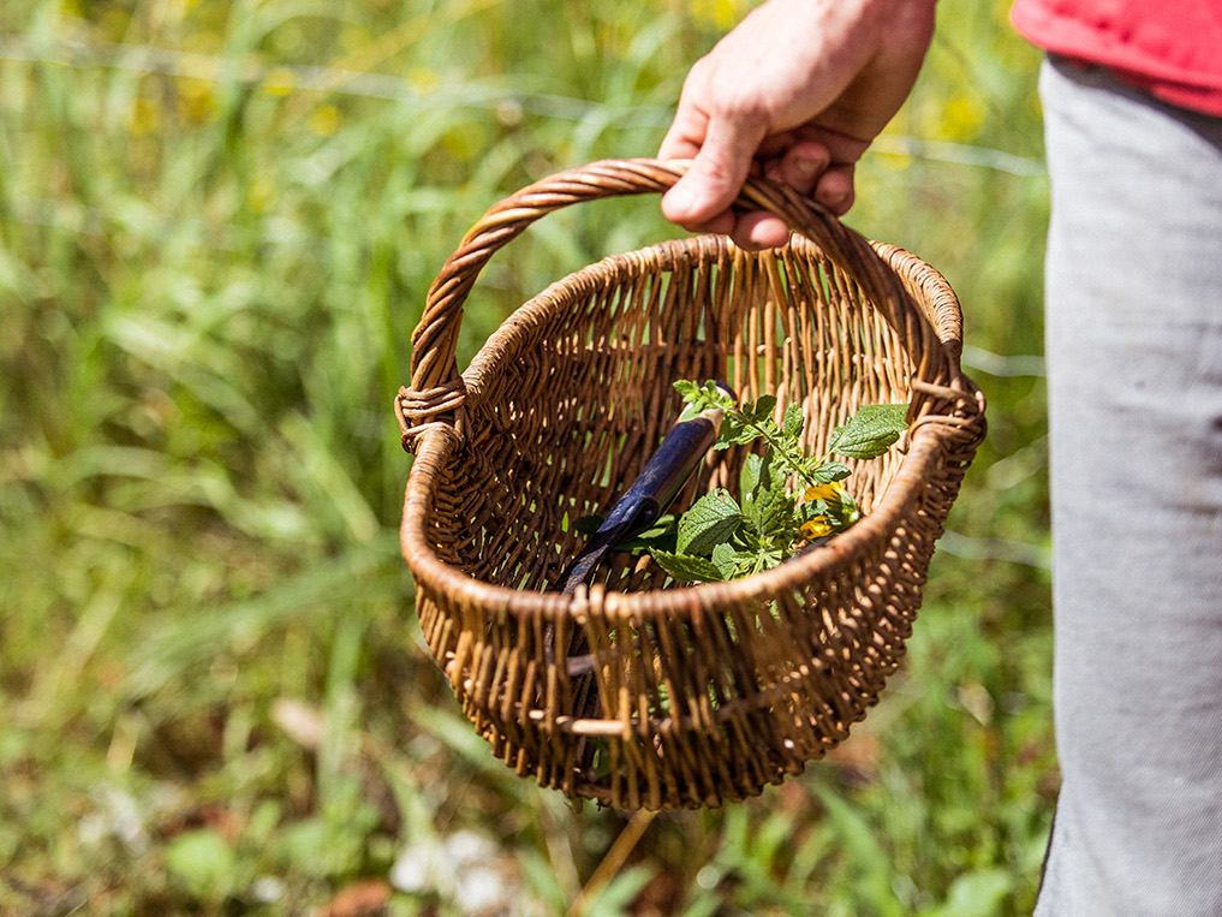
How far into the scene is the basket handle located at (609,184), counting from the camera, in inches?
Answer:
approx. 32.2 inches
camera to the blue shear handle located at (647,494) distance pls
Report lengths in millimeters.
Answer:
approx. 885 millimeters
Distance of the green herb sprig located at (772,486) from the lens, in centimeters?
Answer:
approx. 87.4 centimeters
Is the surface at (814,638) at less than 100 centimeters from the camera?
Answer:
yes
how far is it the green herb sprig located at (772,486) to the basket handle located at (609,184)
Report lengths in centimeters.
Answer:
approx. 17.9 centimeters
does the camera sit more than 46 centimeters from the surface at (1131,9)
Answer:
yes
